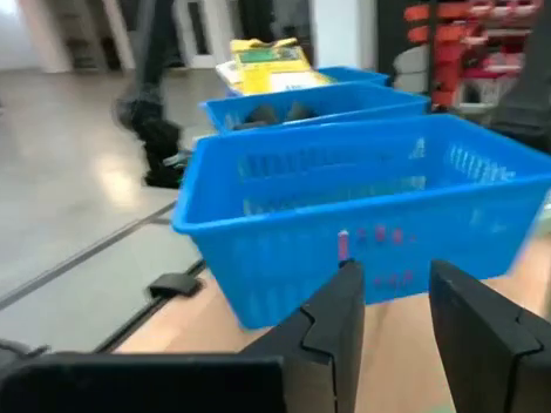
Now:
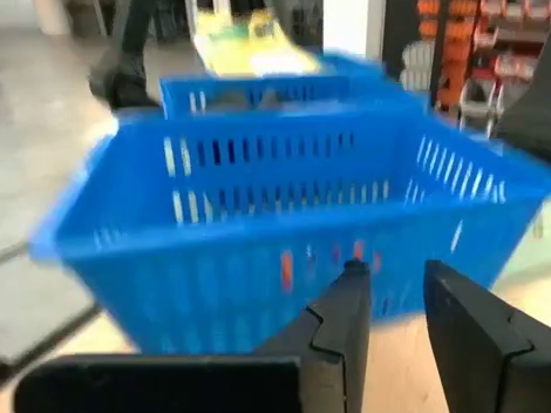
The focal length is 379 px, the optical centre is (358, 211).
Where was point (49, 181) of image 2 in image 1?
[65, 213]
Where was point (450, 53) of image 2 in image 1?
[442, 56]
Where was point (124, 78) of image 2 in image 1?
[145, 105]
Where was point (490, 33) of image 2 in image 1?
[480, 33]
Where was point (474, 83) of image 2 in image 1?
[468, 83]
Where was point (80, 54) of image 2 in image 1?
[82, 89]
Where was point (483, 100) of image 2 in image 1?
[477, 97]
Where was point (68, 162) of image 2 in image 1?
[81, 193]
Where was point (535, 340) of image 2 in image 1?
on the gripper
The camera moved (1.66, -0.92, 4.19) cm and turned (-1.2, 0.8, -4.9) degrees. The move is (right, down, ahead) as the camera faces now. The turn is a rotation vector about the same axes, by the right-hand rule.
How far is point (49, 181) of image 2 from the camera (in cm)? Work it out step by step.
In image 1: (65, 213)
Lens distortion: small
With the camera's turn undone = (65, 213) rotated by (1.2, -0.8, 4.9) degrees = (57, 179)
Parallax in x = 57 - 49 = 8 px, too small to triangulate
Estimated depth ≈ 236.9 cm
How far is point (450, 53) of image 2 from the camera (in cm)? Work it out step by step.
In image 1: (442, 56)
Lens distortion: small
With the camera's turn undone = (442, 56) rotated by (1.2, -0.8, 4.9) degrees = (450, 55)
Parallax in y = 55 - 53 = 2 px, too small to triangulate
Estimated depth ≈ 226.2 cm
